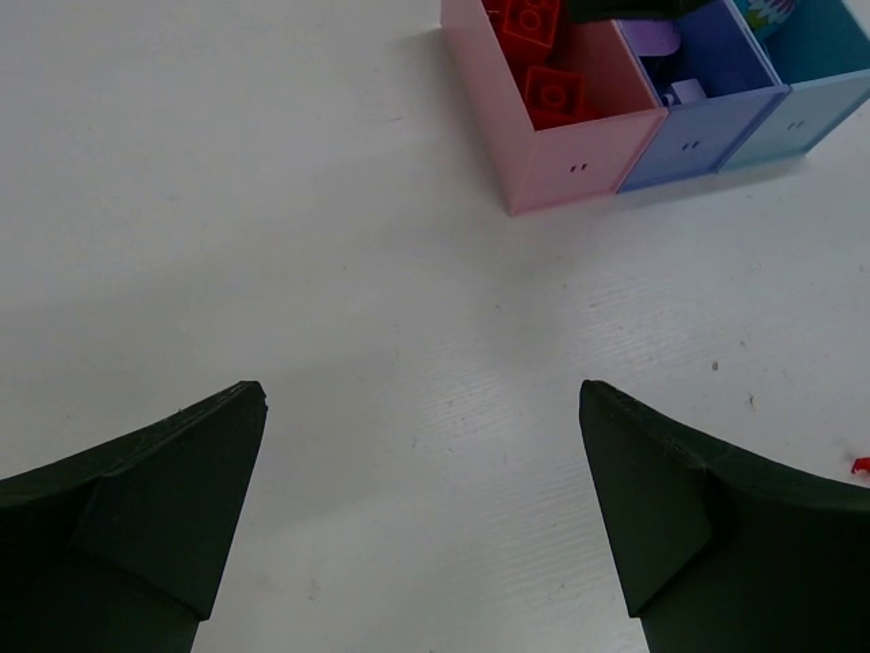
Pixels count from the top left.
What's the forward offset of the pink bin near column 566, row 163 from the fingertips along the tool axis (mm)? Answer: 180 millimeters
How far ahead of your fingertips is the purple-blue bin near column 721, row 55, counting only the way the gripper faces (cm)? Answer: 25.4 centimeters
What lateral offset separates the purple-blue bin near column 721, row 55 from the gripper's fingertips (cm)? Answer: right by 18.0 centimeters
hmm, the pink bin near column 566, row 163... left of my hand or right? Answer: right
